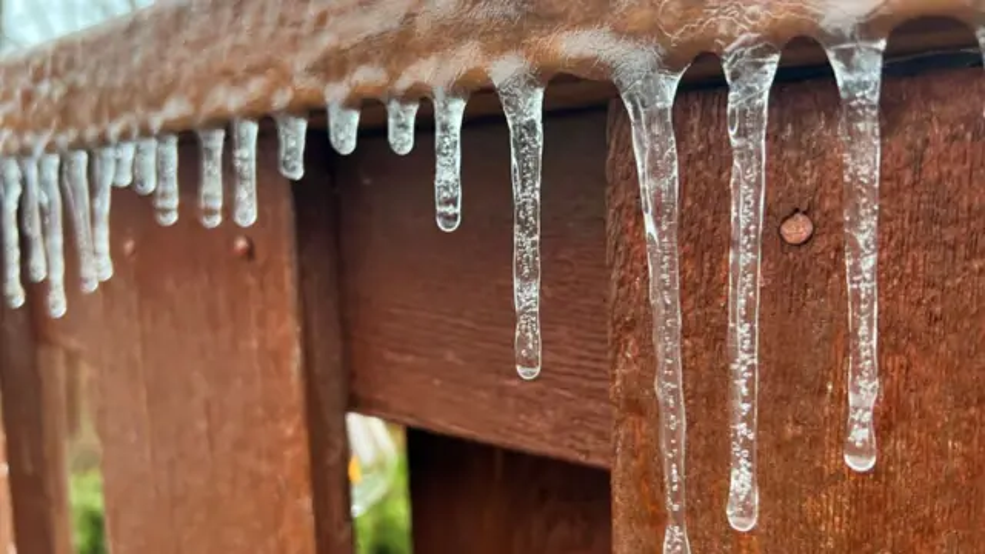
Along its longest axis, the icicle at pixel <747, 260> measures 11.1 cm.
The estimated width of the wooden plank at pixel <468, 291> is 9.5 cm.
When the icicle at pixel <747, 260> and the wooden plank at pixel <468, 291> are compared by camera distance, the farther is the wooden plank.
